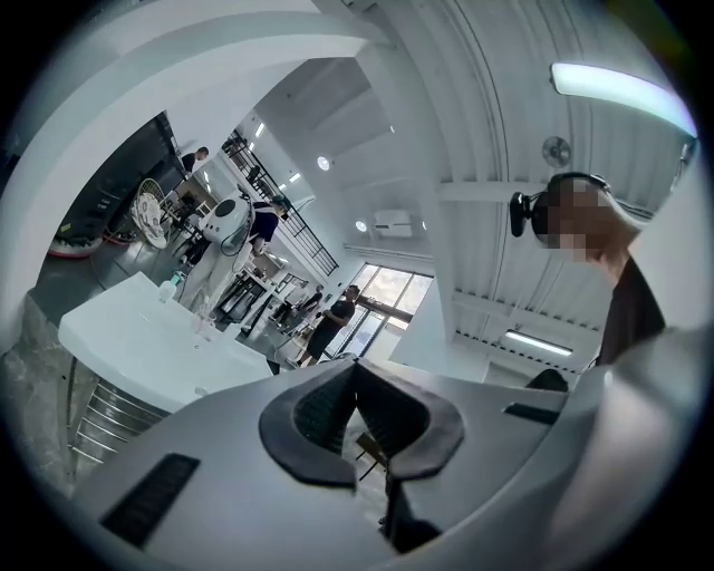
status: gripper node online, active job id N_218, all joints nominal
How far does the spot at x=254, y=335 lie from the point of view of this shot?

approximately 254 cm

What depth would a depth sensor at the camera report for the point at x=205, y=327?

approximately 57 cm

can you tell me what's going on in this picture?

it's a fisheye view past a gripper into a bright, high-ceilinged workspace, with a white table, some equipment, a person wearing a headset nearby and other people in the background.

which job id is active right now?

N_218

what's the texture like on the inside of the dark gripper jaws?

the inner faces of the jaws look ridged.

Is the spot at x=348, y=226 out past 600 cm from the camera? (Y/N)

Y

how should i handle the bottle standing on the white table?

grip it gently and keep it upright

